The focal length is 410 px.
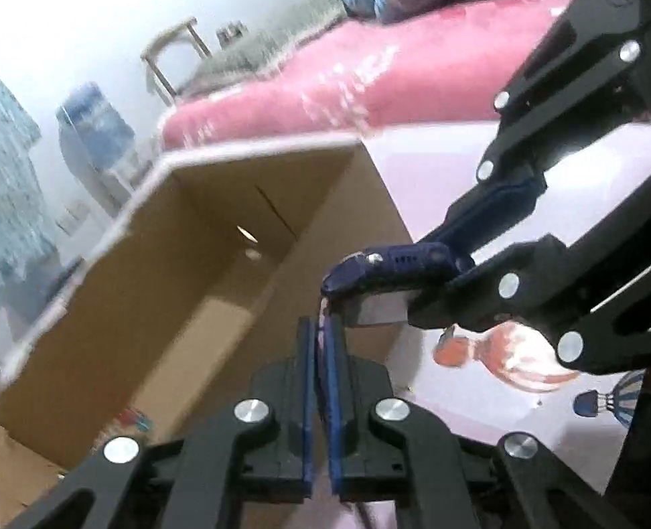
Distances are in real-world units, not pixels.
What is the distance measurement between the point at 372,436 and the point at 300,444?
0.013 m

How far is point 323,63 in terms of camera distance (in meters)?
0.600

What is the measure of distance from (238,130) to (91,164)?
1.602 m

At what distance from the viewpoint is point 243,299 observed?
377 mm

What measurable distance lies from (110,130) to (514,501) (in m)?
2.031

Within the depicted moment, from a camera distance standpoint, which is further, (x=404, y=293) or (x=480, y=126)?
(x=480, y=126)

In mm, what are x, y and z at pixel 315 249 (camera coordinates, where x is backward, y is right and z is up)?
(-213, -5, 8)

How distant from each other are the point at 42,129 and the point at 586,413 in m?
2.199

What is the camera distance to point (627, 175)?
0.228 meters

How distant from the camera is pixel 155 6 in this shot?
1.868 meters

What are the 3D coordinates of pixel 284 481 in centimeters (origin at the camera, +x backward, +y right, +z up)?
(-6.5, -0.7, -3.8)

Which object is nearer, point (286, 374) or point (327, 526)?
point (286, 374)

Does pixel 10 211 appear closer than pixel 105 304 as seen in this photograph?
No

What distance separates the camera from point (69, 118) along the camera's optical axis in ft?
5.053

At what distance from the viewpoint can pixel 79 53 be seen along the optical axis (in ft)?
5.372

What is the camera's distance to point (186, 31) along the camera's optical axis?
2027mm

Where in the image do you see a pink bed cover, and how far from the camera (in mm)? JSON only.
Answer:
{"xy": [379, 83], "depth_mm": 437}

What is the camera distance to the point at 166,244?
0.376 metres
